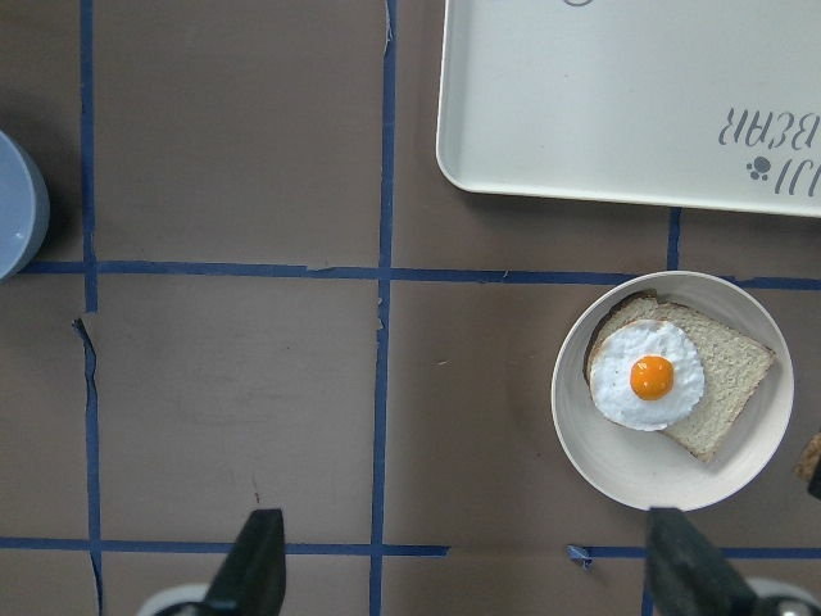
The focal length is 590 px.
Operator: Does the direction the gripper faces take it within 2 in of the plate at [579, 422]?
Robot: No
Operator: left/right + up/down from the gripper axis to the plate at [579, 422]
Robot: Right: 12.3 cm, then down: 7.5 cm
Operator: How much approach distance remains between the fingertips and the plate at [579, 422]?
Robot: ~33.3 cm
